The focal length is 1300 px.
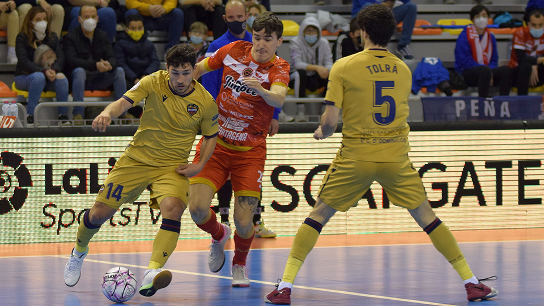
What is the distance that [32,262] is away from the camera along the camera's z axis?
12547 mm

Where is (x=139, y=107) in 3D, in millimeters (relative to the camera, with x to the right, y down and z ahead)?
(-1822, -628, 17859)

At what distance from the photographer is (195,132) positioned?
32.5 feet

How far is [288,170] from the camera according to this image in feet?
52.1

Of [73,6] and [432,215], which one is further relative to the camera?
[73,6]

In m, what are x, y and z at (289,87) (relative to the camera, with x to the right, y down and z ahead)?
(0.28, -1.02, 20.28)

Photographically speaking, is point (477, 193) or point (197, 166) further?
point (477, 193)

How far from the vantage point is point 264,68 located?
10367 mm

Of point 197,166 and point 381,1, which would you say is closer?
point 197,166

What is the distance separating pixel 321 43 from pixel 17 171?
7480 mm

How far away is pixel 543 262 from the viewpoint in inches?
481

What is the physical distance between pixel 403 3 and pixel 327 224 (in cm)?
879

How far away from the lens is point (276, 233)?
1580cm

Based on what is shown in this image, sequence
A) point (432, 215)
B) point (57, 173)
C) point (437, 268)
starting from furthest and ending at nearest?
point (57, 173)
point (437, 268)
point (432, 215)

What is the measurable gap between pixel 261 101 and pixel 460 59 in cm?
1254

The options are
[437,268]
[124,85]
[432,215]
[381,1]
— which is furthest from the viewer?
[381,1]

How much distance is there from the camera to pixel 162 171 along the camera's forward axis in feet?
31.3

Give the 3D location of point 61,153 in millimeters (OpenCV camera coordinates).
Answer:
(-2416, 3, 14891)

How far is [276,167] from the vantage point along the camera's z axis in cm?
1586

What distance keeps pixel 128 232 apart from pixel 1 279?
14.2ft

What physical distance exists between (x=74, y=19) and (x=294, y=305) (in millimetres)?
11475

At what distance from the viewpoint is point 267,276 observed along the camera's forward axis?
11.0 m

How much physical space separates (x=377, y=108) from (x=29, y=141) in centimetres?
697
